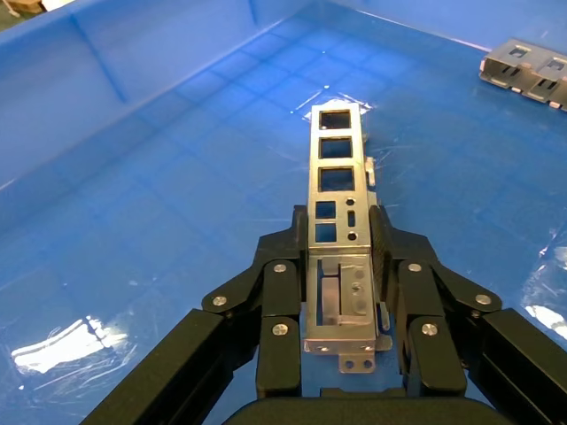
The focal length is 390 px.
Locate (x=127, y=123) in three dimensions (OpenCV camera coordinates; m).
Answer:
(-0.104, -0.059, 0.268)

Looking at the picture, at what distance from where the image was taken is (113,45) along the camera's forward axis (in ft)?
0.819

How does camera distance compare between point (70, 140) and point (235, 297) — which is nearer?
point (235, 297)

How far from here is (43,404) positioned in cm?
16.7

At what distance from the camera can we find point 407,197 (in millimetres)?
198

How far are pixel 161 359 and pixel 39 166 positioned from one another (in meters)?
0.215

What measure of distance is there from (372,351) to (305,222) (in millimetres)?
55

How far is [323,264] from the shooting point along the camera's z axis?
0.155m

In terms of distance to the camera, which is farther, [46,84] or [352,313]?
[46,84]

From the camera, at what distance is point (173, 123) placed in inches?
10.28

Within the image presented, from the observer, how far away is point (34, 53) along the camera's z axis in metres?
0.226

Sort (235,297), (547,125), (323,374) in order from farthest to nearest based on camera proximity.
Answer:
(547,125) → (323,374) → (235,297)

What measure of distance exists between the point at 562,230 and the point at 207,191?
18.3 centimetres

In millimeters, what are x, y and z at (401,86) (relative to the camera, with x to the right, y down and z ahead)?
(79, -84, 251)

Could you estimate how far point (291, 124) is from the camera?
244mm

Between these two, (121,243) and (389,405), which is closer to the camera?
(389,405)

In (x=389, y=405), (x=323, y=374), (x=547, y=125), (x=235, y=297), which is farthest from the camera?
(x=547, y=125)

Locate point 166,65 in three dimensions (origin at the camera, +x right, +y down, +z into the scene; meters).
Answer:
(-0.081, -0.103, 0.277)

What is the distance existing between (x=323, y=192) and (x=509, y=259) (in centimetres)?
9.2

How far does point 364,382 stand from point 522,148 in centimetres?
15.6

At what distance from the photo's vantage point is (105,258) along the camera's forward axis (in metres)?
0.205

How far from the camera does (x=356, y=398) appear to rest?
0.071 meters

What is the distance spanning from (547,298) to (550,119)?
118mm
